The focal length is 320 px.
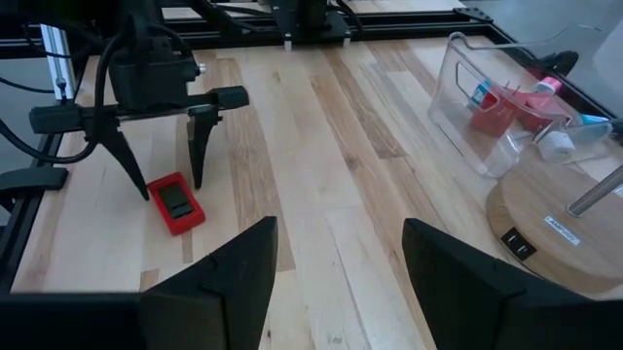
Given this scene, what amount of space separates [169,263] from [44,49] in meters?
0.419

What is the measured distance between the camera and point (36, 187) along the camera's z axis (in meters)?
0.315

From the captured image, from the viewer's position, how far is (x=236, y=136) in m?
0.397

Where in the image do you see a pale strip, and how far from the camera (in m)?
[563,227], 0.306 m

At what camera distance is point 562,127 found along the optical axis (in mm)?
412

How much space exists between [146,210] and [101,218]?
4.1cm

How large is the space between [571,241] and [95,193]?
1.549 ft

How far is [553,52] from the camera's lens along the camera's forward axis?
1.840ft

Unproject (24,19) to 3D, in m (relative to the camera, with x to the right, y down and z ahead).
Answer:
(-0.204, -0.111, 0.223)

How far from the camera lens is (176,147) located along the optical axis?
378 millimetres

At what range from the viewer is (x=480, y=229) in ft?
1.104

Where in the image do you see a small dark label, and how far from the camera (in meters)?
[515, 242], 0.309 meters

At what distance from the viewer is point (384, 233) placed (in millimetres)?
324

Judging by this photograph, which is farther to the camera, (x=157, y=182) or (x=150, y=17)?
(x=157, y=182)

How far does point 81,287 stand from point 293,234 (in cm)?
18.6

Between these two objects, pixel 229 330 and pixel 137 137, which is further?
pixel 137 137

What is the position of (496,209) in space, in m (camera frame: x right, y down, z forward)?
(0.195, 0.035, 0.332)

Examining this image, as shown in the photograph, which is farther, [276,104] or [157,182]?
[276,104]

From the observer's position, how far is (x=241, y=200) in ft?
1.099
